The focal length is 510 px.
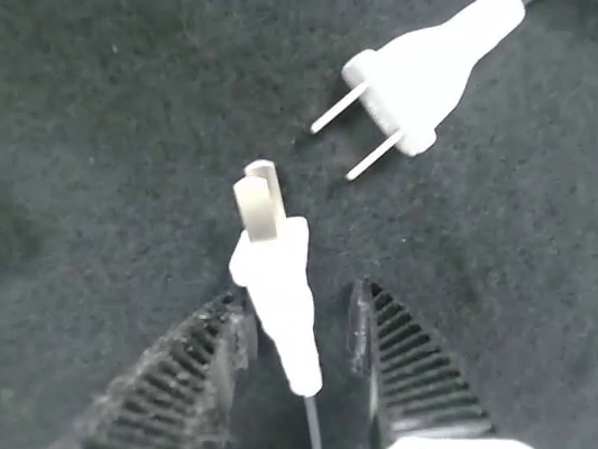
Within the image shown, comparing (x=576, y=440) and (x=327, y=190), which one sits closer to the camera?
(x=327, y=190)

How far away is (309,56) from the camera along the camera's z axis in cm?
11.1

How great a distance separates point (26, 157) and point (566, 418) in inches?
5.99

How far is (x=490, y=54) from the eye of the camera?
0.390ft

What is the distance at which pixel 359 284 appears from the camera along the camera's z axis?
0.12 metres

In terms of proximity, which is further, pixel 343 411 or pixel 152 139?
pixel 343 411

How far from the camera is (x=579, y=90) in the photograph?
12.5 centimetres

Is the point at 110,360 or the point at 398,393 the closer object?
the point at 398,393

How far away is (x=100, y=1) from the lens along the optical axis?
3.98 inches

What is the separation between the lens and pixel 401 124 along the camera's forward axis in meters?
0.11

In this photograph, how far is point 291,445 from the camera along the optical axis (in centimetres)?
12.8

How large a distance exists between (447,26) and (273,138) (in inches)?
1.73

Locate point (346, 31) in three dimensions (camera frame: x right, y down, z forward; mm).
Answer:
(10, -42, 111)

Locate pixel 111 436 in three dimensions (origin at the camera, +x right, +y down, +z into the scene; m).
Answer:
(-0.030, 0.034, 0.081)

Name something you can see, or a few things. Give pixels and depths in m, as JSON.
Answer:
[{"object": "white two-prong plug", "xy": [277, 274], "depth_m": 0.106}]

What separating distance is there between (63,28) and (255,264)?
59 millimetres

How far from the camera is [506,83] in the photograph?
0.12m

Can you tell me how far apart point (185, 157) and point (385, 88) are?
0.04 meters
